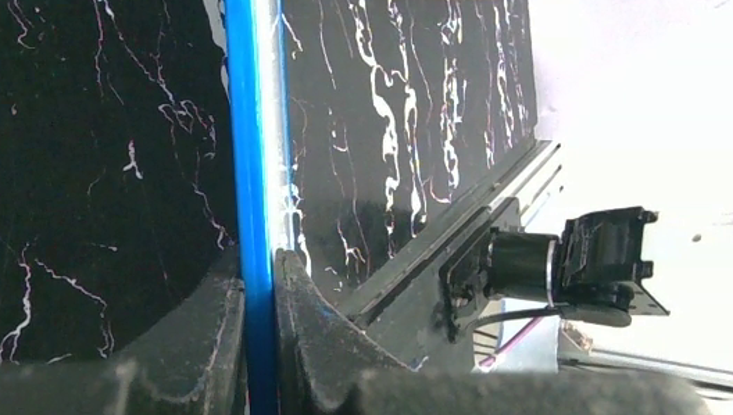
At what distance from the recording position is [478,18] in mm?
579

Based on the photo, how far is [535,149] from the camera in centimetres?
75.7

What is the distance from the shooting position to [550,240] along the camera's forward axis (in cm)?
56.3

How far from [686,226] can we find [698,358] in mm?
424

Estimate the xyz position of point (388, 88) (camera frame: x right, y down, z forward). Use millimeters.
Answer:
(13, -84, 427)

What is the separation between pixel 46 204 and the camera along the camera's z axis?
20.0 centimetres

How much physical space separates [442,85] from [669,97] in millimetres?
359

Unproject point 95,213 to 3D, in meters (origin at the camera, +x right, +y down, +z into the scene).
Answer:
(-0.105, 0.002, 0.219)

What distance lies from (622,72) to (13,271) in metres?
0.72

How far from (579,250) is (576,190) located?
1.046 ft

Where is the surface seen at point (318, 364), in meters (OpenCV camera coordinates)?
(-0.006, 0.020, 0.077)

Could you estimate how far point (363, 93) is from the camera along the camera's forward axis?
1.299 feet

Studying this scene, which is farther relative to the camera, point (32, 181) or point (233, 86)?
point (32, 181)

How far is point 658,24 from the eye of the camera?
2.330 feet

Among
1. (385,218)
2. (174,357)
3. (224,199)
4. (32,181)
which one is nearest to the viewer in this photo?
(174,357)

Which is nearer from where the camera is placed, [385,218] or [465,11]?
[385,218]

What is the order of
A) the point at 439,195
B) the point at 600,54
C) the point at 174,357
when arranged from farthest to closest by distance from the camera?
the point at 600,54 > the point at 439,195 > the point at 174,357

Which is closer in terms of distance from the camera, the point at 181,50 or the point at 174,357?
the point at 174,357

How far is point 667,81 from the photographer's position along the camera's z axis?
0.73 meters

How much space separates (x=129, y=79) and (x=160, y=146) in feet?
0.10

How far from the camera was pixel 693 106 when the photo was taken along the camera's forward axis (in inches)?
28.71

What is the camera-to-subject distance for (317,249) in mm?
355

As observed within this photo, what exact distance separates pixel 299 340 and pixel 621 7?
74.0 centimetres
